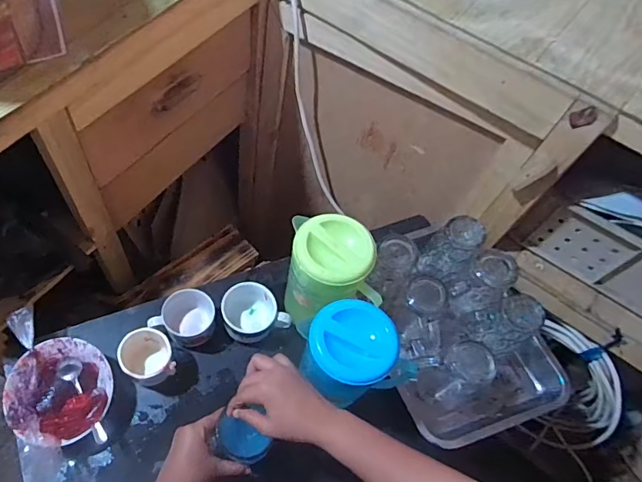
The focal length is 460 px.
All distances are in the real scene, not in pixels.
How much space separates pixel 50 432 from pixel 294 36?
0.789m

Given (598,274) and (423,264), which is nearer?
(423,264)

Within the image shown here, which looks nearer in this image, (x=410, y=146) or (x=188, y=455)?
(x=188, y=455)

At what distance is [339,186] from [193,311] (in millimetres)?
522

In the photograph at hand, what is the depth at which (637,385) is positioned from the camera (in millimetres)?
1366

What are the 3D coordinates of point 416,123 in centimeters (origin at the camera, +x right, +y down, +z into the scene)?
(16.3, -20.7, 92.2)

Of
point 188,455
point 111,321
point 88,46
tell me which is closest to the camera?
point 188,455

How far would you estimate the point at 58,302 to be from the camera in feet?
2.990

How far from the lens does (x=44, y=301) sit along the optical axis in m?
0.899

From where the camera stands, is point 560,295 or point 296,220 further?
point 560,295

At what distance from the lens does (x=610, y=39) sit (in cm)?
78.0

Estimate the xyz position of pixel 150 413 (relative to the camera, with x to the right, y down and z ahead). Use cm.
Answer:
(-26.5, 26.8, 65.3)

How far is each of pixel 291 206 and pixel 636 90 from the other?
2.519ft

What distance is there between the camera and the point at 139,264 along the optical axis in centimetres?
105.9

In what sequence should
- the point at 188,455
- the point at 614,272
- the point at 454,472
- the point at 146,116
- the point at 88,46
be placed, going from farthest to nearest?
the point at 614,272 > the point at 146,116 > the point at 88,46 > the point at 188,455 > the point at 454,472

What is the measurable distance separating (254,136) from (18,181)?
0.581 meters

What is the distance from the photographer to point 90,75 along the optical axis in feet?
2.064

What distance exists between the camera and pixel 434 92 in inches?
33.53

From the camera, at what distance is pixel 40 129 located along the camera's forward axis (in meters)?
0.595

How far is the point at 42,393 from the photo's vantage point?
60.4cm

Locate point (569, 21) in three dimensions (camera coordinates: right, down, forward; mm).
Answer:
(351, -313, 801)

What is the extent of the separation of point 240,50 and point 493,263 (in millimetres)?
619

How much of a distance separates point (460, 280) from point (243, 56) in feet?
1.980
